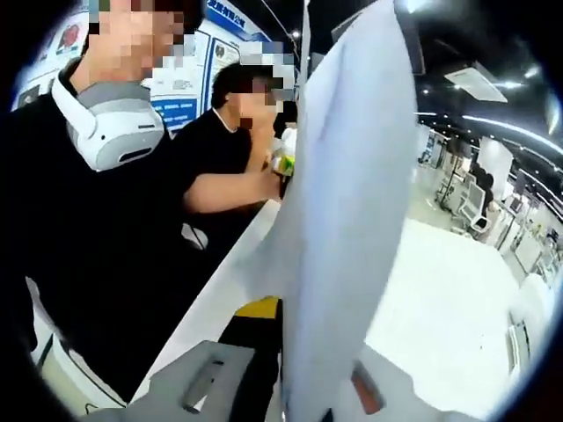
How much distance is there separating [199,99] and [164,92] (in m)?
0.467

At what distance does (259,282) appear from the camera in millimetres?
299

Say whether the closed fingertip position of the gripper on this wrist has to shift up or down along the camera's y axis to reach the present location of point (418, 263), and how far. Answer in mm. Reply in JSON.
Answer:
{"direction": "down", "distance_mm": 72}

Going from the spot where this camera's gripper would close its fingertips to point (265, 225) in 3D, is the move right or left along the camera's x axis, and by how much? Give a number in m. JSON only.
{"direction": "left", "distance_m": 0.052}

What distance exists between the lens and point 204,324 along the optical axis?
0.214 metres

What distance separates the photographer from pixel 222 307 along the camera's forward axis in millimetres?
246

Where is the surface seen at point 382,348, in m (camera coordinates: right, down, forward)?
(0.153, 0.207, 0.196)

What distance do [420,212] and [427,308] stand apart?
3219 mm

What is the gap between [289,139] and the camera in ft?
1.137

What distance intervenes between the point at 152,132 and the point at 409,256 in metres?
0.616

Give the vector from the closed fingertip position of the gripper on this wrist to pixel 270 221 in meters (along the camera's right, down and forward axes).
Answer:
(-0.040, -0.037, 0.334)

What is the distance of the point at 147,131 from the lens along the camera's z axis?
0.680ft

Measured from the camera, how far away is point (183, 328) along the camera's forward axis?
200 mm

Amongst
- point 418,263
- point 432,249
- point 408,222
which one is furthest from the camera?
point 408,222

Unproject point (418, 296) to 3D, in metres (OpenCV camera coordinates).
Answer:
(0.284, 0.173, 0.280)

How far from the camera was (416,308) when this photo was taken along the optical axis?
0.841ft

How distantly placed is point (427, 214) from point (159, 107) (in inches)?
158.96

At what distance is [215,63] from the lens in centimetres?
145.3

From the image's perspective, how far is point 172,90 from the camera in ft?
3.743

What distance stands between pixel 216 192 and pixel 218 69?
2012 mm

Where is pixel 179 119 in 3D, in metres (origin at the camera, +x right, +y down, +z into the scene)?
(-0.959, -0.890, 1.383)

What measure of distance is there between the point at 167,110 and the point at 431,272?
1.933 metres

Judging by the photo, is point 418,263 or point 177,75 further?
point 177,75

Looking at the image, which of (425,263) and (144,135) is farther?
(425,263)

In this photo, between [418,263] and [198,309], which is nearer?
[198,309]

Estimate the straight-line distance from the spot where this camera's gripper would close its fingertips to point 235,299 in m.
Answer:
0.178

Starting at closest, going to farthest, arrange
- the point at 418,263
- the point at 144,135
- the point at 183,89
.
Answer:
the point at 144,135
the point at 418,263
the point at 183,89
